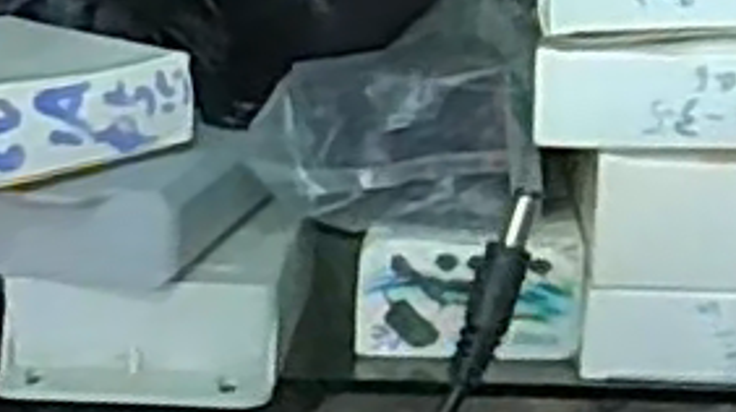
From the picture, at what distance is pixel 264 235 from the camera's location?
18.82 inches

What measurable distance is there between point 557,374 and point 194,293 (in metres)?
0.113

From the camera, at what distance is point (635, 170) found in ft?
1.405

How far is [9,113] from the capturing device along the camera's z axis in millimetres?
402

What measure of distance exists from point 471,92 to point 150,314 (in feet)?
0.388

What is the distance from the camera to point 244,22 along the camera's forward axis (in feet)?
1.628

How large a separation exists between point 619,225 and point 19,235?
176mm

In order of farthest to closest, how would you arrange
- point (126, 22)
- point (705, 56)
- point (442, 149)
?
point (126, 22) > point (442, 149) > point (705, 56)

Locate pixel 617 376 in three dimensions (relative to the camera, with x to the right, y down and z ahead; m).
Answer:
(0.076, 0.052, 0.451)

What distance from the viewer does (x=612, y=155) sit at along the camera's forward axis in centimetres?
42.9

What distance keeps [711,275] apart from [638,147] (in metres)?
0.046

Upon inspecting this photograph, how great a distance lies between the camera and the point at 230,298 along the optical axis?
0.438 m

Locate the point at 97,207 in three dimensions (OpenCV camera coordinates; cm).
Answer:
(-7.6, 0.0, 42.1)

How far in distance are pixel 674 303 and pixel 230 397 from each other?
0.135 meters

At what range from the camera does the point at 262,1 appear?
1.609ft

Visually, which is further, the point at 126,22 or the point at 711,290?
the point at 126,22

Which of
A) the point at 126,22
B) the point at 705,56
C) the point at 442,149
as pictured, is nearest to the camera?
the point at 705,56

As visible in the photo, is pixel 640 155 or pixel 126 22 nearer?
pixel 640 155

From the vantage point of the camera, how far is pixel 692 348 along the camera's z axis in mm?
446

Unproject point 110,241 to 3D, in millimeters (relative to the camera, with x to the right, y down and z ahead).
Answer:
(-74, 10, 427)

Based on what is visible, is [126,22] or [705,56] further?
[126,22]

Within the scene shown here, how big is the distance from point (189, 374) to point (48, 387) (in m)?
0.042

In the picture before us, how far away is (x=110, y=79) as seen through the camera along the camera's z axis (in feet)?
1.394
